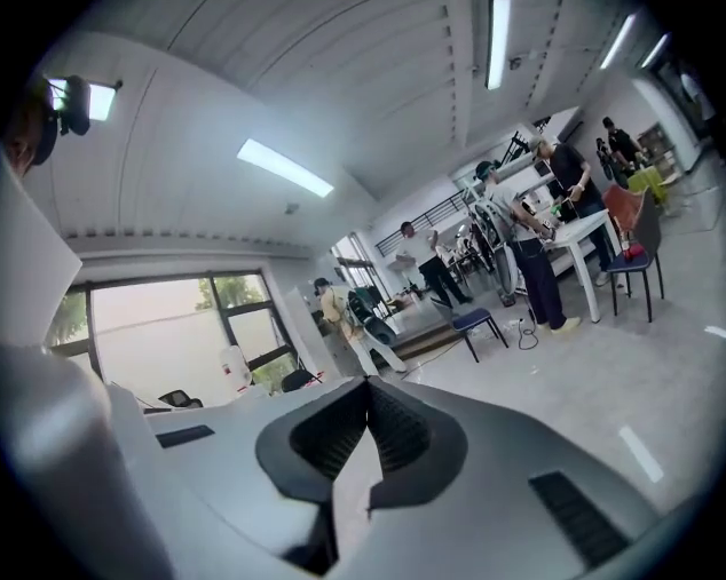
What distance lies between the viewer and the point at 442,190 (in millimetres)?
5319

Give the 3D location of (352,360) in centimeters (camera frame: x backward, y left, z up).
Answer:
(-244.1, 16.3, -104.1)

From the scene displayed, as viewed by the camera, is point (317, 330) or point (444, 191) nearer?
point (317, 330)

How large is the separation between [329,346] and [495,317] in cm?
227.9

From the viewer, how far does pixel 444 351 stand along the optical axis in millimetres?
1973

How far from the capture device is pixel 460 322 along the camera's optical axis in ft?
5.160

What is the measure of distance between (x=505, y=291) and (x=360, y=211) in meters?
2.638

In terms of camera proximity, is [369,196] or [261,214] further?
[369,196]

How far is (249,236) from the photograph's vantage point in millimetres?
2211

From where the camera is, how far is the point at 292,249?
9.911 feet

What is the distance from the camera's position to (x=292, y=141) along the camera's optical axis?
1302 mm

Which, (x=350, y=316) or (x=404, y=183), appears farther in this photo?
(x=404, y=183)

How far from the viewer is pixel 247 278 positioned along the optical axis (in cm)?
243.3

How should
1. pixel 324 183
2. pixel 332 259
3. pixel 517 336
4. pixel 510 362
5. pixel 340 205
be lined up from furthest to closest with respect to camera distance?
1. pixel 332 259
2. pixel 340 205
3. pixel 324 183
4. pixel 517 336
5. pixel 510 362

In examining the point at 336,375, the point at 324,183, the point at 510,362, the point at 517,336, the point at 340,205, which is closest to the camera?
the point at 510,362

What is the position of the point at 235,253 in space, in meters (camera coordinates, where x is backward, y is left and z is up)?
(-2.075, 1.755, 0.503)

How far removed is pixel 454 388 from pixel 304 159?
103.92 inches

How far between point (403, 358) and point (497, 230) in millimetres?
2010

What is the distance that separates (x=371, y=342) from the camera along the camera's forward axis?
2.138m

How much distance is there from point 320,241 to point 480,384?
3.405 m

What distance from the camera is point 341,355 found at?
235.9 centimetres

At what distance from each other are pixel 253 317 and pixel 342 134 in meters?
2.582

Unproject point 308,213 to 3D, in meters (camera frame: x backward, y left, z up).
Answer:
(-2.466, 0.830, 1.165)
